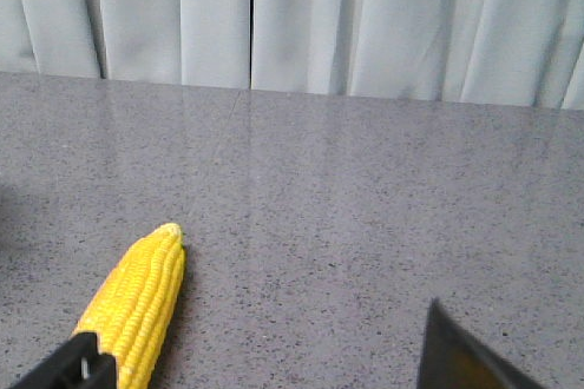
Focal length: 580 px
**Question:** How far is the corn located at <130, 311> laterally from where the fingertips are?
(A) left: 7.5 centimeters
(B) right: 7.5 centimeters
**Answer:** A

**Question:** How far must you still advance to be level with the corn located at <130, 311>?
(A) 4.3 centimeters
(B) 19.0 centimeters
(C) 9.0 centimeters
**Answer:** B

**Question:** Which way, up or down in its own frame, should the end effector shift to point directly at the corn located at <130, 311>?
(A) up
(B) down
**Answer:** B

